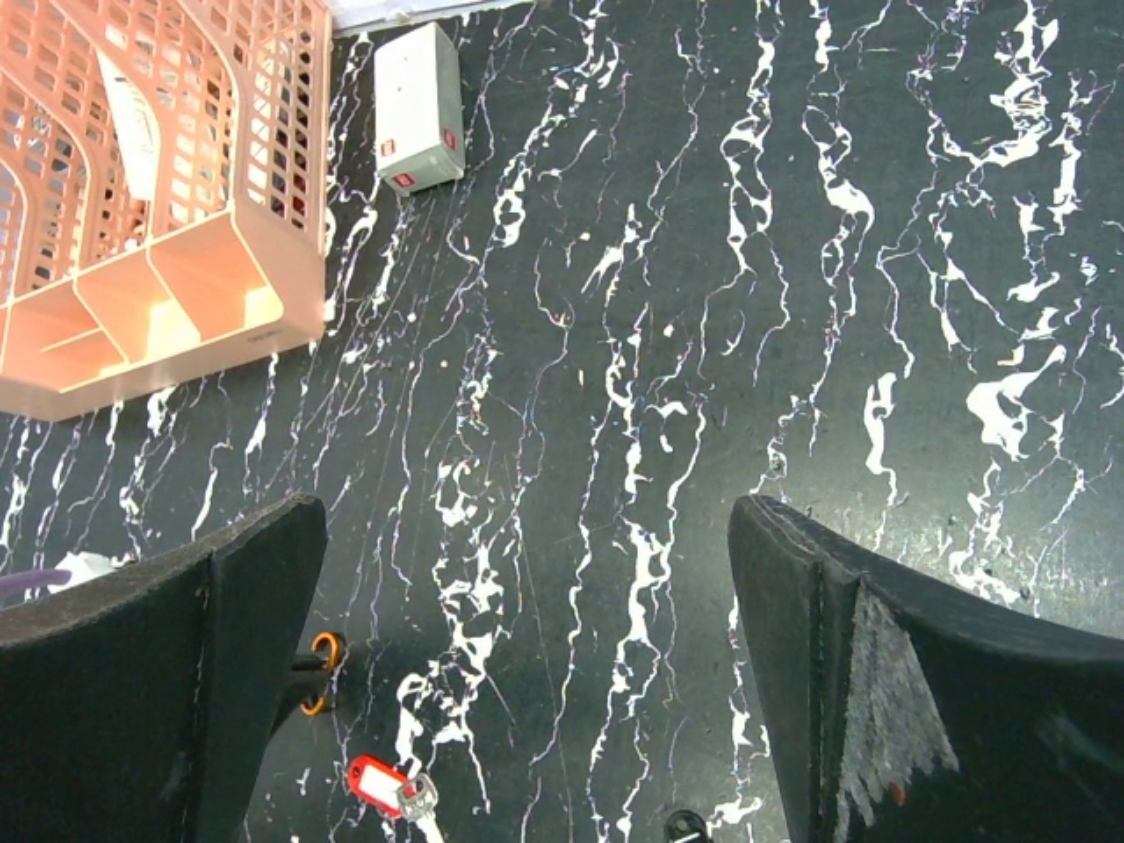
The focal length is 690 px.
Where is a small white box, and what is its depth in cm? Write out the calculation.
Location: (418, 127)
Opposite edges: (376, 109), (460, 106)
Apparent span = √((460 − 376)² + (109 − 106)²) = 84 px
Real span ≈ 6.2 cm
Distance = focal length × real span / apparent span = 690 × 6.2 / 84 = 50.9 cm
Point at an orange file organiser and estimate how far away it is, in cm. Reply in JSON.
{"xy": [123, 211], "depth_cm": 58.9}
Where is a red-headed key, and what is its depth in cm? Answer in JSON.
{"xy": [376, 778], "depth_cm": 41.1}
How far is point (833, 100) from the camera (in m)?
0.40
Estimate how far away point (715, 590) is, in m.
0.36
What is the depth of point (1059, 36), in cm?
35.5
